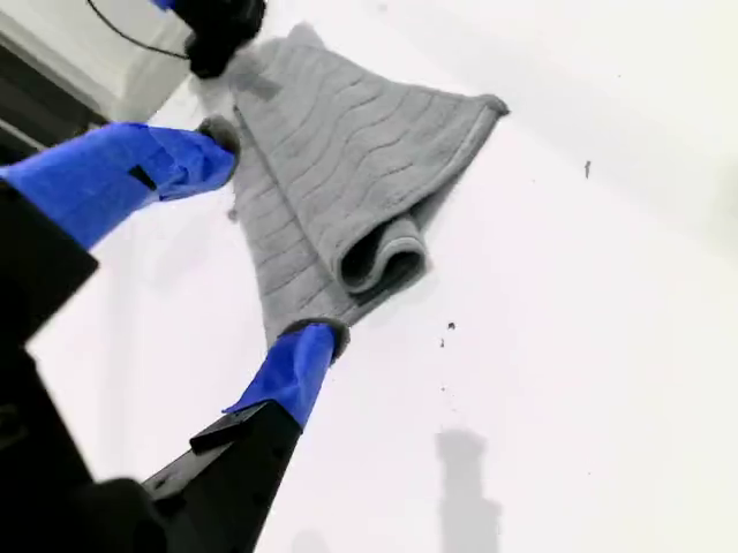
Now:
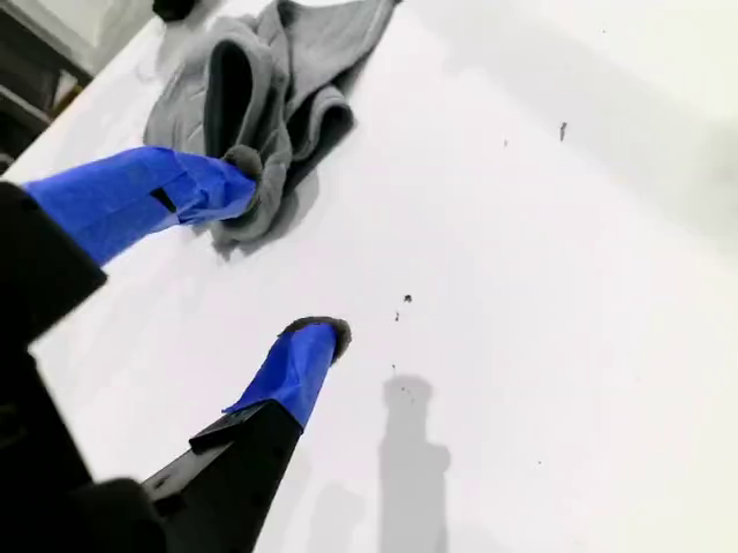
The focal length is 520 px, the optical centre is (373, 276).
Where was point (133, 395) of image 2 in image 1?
[188, 425]
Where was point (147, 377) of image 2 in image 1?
[200, 407]
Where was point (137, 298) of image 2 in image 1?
[186, 334]
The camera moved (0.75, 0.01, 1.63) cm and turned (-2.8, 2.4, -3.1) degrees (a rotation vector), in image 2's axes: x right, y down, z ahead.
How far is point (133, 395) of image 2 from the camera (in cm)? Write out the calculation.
In image 1: (188, 425)
Lens distortion: small
With the camera's turn undone = (188, 425) rotated by (2.8, -2.4, 3.1) degrees = (158, 389)
Disparity in x = 158 - 133 = 25 px
Pixels from centre = 158 - 373 = -215 px
Depth = (focal length · move right - pixels from centre · move ahead) / disparity = (520 · 0.75 - (-215) · 1.63) / 25 = (390 - (-350.45)) / 25 = 740.45 / 25 = 29.6 cm
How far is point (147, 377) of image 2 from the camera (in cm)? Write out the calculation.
In image 1: (200, 407)
Lens distortion: small
With the camera's turn undone = (200, 407) rotated by (2.8, -2.4, 3.1) degrees = (171, 372)
Disparity in x = 171 - 147 = 24 px
Pixels from centre = 171 - 373 = -202 px
Depth = (focal length · move right - pixels from centre · move ahead) / disparity = (520 · 0.75 - (-202) · 1.63) / 24 = (390 - (-329.26)) / 24 = 719.26 / 24 = 30.0 cm
